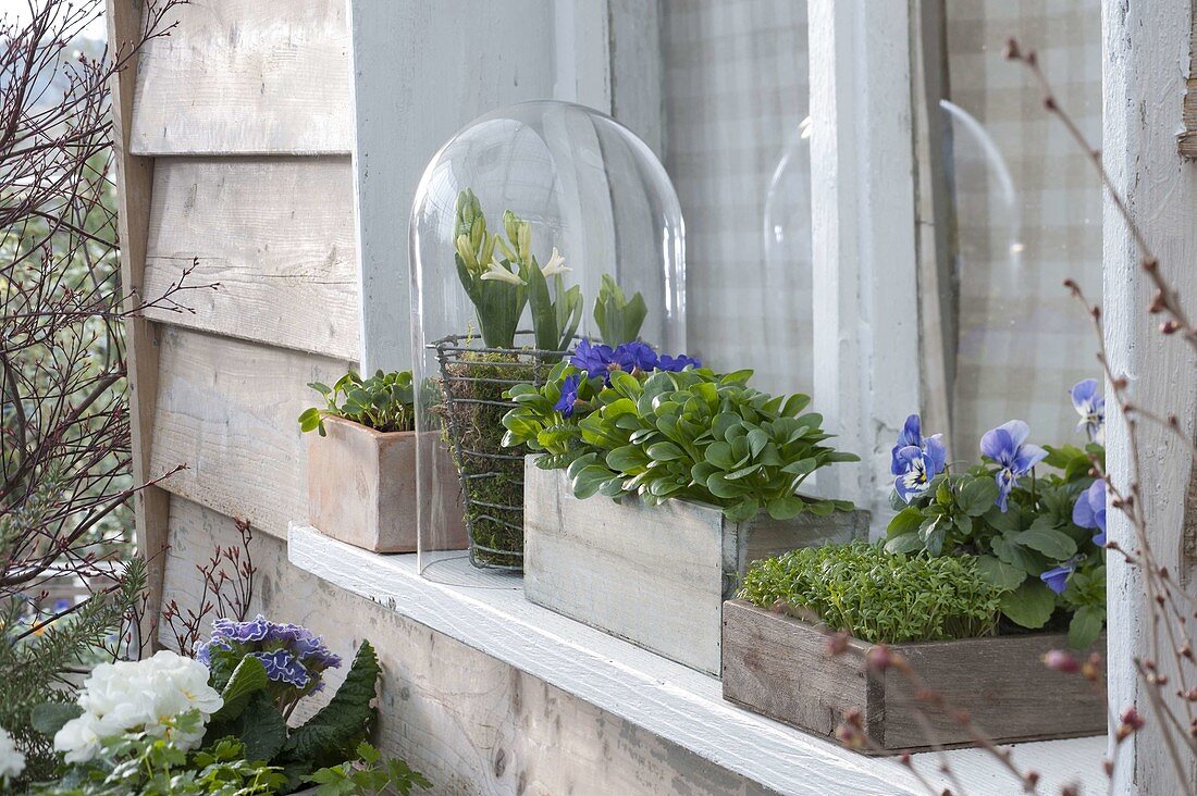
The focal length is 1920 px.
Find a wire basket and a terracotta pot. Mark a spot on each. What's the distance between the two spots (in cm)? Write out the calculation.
Wire basket: at (483, 439), depth ≈ 150.5 cm
Terracotta pot: at (372, 487), depth ≈ 162.0 cm
Difference across the image ≈ 11.0 cm
Depth difference = 162.0 − 150.5 = 11.5 cm
Straight-line distance = √(difference across the image² + depth difference²) = √(11.0² + 11.5²) = 15.9 cm
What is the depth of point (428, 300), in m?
1.582
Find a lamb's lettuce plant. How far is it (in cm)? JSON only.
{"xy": [674, 435], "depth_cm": 129.6}
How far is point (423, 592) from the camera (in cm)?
153.9
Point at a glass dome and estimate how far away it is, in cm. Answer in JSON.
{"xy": [526, 298], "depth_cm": 150.7}
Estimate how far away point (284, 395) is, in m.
1.955
